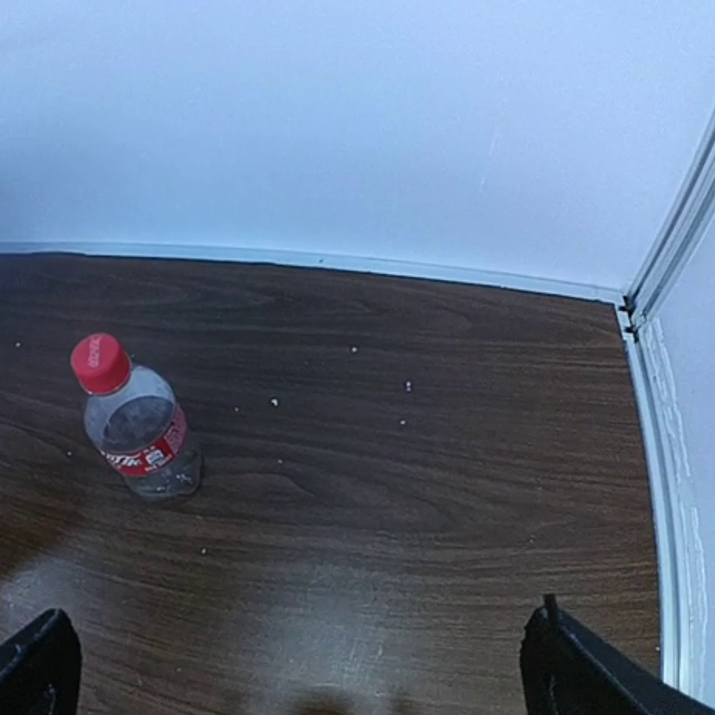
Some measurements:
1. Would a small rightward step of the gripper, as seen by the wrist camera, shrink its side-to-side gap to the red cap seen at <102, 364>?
no
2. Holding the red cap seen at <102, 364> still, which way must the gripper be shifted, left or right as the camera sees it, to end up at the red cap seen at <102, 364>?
left
